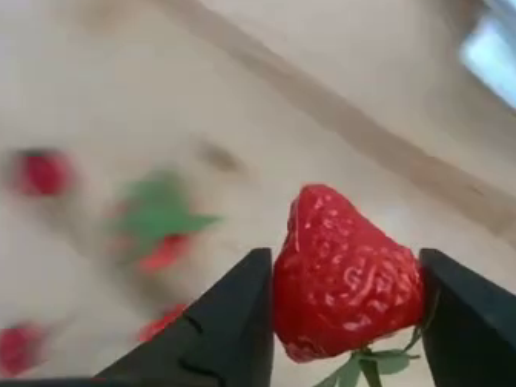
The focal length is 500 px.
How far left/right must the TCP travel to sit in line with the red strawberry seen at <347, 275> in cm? 0.3 cm to the left.
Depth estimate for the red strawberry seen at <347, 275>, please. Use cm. 9.3 cm.
